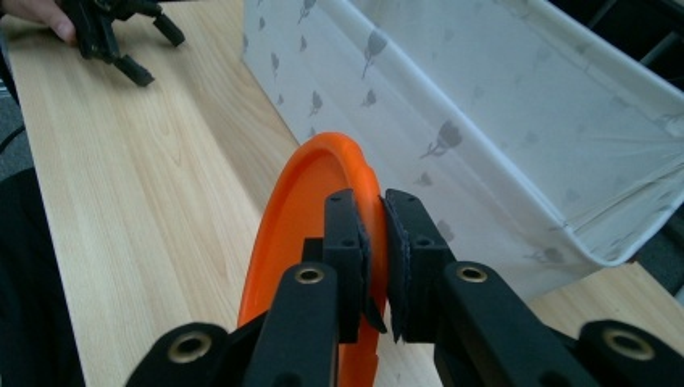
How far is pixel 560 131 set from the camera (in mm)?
443

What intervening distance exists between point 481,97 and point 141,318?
0.50 metres

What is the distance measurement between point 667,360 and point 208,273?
0.33m

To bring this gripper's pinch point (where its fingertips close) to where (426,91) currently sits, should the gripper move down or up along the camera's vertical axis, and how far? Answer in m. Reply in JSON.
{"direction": "up", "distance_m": 0.077}

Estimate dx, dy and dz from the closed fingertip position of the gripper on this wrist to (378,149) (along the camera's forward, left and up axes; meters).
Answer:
(0.193, -0.023, 0.045)

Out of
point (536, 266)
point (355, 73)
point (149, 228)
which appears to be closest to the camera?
point (536, 266)

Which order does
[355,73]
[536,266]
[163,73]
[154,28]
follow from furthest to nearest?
[154,28]
[163,73]
[355,73]
[536,266]

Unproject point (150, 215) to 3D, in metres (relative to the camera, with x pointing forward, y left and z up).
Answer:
(0.349, 0.190, -0.022)

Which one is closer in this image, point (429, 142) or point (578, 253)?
point (578, 253)

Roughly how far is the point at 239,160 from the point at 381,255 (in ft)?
1.13

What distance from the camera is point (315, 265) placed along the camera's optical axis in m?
0.07

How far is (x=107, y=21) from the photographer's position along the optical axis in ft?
1.32

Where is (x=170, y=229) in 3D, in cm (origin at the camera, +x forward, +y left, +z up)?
(34.5, 16.9, -3.6)

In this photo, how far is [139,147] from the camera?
390 mm

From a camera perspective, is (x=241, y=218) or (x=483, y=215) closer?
(x=483, y=215)

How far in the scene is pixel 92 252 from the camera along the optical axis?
31.8 cm

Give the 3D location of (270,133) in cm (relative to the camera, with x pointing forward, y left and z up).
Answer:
(44.4, 9.0, 7.6)

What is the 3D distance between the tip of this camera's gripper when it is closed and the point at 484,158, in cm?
13.8

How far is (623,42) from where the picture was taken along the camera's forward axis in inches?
60.43

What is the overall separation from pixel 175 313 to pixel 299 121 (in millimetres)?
239

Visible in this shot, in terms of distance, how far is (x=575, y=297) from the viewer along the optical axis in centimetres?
40.8

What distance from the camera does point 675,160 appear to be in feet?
1.17

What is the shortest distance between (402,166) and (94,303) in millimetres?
284

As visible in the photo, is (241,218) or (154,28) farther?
(154,28)

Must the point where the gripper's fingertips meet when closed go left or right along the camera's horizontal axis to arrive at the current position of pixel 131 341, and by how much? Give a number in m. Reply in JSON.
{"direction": "left", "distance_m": 0.182}

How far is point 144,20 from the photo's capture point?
51.4 cm

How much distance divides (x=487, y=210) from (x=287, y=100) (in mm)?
277
